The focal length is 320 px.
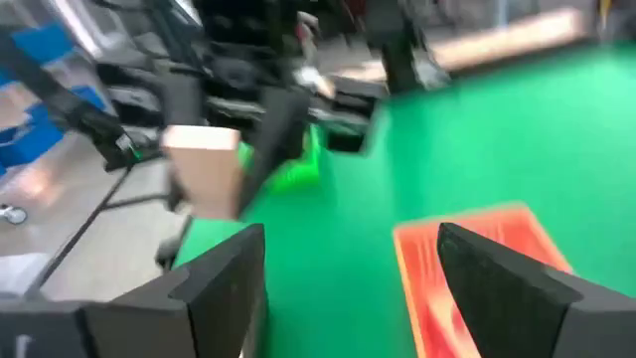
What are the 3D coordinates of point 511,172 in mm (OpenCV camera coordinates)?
(225, -10, 375)

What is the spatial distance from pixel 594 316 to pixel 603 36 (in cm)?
68.3

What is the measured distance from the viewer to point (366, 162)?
0.464 meters

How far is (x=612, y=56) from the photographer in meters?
0.496

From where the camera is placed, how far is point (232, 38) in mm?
200

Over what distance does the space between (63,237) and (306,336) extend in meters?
2.534

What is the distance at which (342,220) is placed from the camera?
392 millimetres

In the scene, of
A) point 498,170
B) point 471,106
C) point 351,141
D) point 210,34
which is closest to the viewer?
point 210,34

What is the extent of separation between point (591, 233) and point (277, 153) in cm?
30.0

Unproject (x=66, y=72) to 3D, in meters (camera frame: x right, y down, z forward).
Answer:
(-2.690, -1.153, 3.382)

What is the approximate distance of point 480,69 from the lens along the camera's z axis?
1.831 ft

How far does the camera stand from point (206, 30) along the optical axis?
0.195 m

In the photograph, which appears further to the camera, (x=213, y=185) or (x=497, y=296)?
(x=213, y=185)

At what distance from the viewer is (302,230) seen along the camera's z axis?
1.305 feet

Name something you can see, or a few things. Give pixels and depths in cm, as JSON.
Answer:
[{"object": "tan block", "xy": [204, 170], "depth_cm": 15.5}]

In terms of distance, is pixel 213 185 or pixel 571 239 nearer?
pixel 213 185

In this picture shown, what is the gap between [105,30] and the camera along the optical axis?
399.8 cm

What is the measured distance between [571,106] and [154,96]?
1.659 ft
